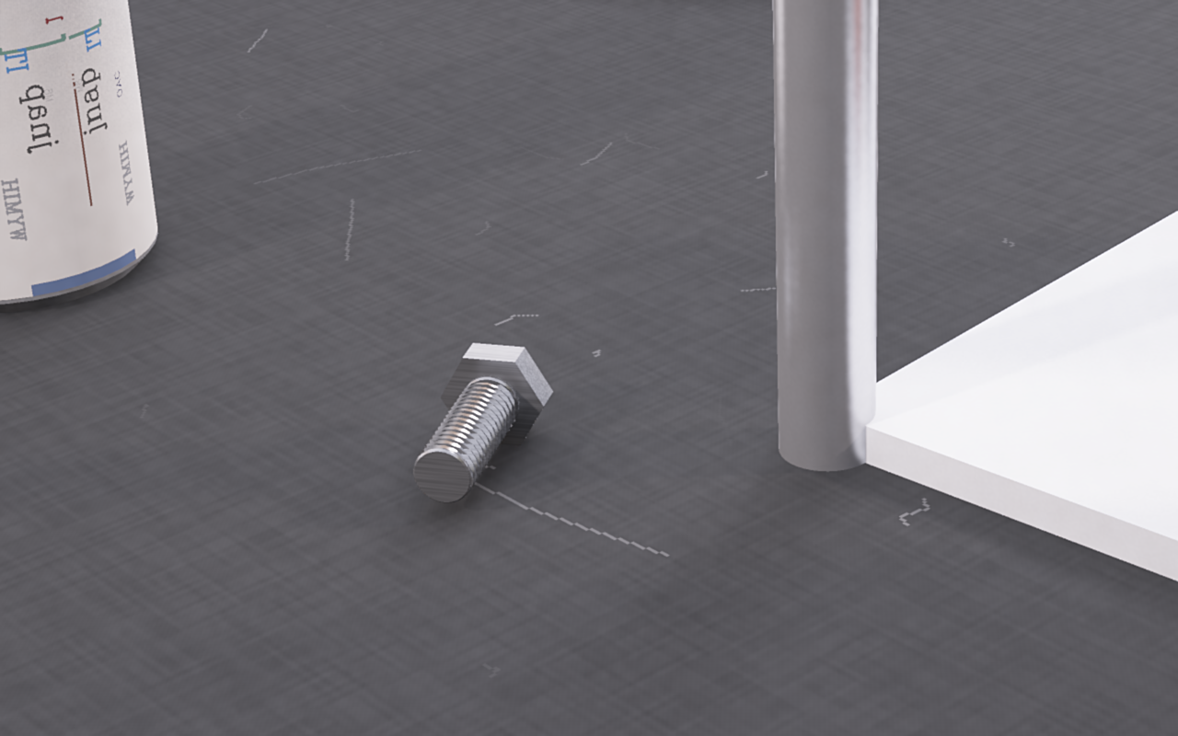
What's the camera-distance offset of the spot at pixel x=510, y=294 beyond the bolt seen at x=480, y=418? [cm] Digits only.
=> 8.4
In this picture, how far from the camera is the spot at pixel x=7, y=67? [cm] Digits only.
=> 54.5
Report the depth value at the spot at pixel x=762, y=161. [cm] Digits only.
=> 63.5
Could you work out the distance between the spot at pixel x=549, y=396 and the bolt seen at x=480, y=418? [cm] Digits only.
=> 2.2
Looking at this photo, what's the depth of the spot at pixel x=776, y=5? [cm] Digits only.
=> 45.5
